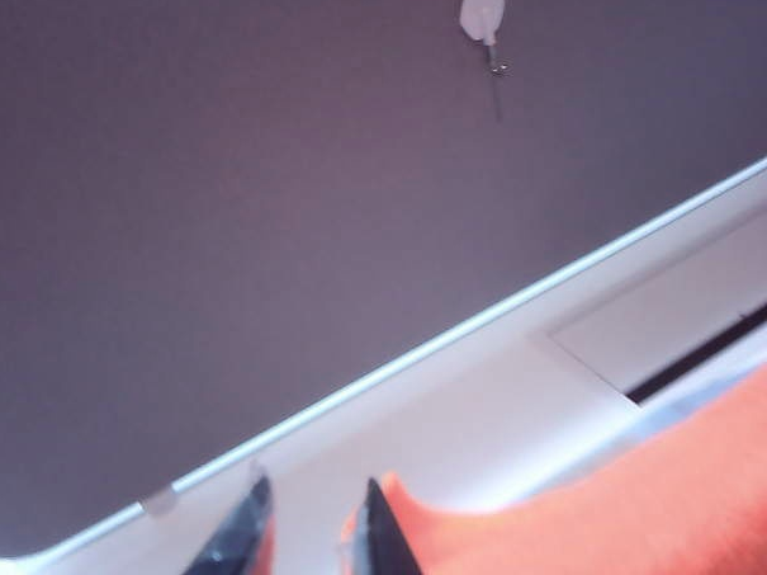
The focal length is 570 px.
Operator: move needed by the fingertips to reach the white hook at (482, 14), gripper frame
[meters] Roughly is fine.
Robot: Right by 0.07 m, then up by 0.05 m, then forward by 0.31 m.
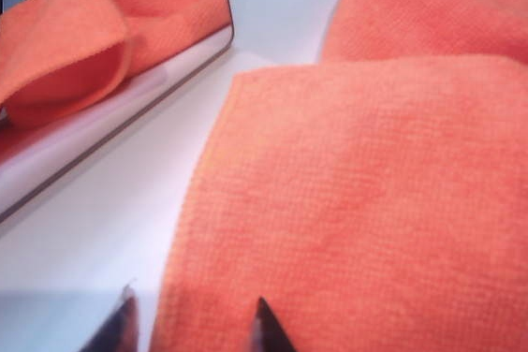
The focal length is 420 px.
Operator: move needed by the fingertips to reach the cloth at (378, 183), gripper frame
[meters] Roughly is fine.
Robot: Right by 0.04 m, then up by 0.02 m, then forward by 0.02 m.
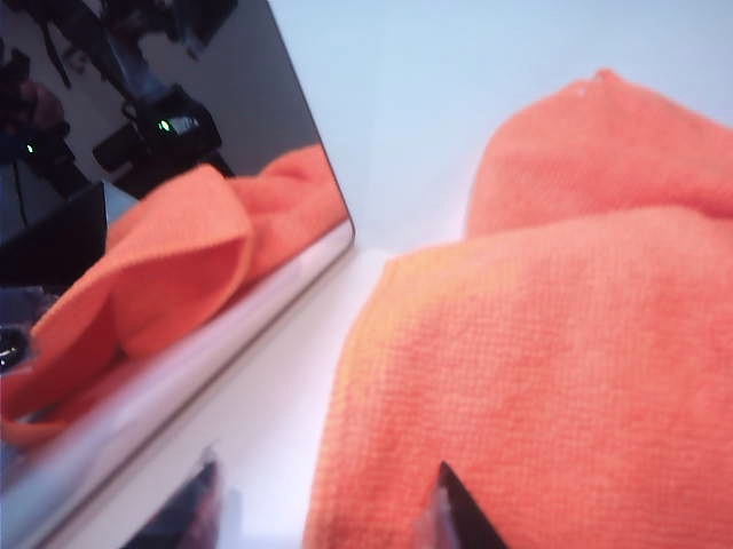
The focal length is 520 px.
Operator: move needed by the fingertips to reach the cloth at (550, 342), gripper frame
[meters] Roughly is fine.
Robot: Right by 0.05 m, then up by 0.01 m, then forward by 0.03 m.
